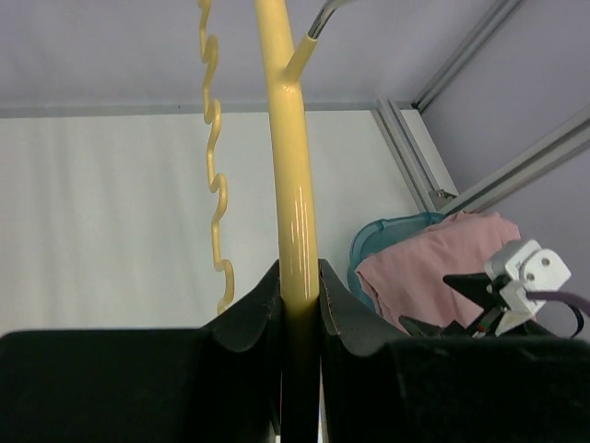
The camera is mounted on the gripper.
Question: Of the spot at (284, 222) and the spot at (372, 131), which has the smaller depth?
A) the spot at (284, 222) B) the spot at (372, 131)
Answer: A

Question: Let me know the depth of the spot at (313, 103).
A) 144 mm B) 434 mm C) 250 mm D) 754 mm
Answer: D

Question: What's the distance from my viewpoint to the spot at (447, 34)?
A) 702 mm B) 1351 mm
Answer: A

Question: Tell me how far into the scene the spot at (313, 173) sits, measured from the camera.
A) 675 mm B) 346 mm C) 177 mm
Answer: A

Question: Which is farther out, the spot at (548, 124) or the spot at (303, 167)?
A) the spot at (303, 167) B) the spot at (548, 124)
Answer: B

